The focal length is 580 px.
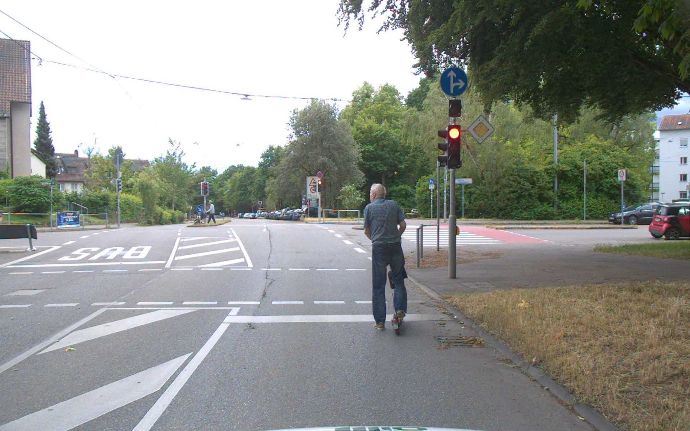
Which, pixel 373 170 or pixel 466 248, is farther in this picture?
pixel 373 170

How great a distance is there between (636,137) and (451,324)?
4713 cm

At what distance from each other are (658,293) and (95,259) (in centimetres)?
1442

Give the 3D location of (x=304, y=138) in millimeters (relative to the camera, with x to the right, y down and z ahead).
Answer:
(-4122, -6181, 51479)

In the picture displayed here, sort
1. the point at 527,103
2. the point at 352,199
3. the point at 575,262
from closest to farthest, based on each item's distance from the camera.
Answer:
the point at 575,262, the point at 527,103, the point at 352,199

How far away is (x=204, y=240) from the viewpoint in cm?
2290

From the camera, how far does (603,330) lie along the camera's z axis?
5.99m

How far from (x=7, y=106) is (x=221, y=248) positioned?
105 feet

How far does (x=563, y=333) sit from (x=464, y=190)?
38.6 m

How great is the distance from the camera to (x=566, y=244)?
2202 cm

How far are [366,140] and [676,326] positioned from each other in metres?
56.2

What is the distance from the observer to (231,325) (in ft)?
24.9

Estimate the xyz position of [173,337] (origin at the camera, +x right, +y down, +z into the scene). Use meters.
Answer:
(-2.09, 1.41, 6.86)

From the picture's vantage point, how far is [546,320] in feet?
21.8

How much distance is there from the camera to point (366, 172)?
210 ft

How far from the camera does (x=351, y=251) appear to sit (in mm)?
19107

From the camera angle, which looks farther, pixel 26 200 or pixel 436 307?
pixel 26 200

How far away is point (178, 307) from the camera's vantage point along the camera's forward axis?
8829 millimetres

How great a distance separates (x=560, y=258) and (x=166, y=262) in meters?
10.6

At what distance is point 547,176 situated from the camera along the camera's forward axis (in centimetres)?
4270

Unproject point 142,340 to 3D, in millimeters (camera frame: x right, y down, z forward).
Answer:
(-2420, 1427, 6746)

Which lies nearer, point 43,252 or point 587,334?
point 587,334

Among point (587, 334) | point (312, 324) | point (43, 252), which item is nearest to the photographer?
point (587, 334)
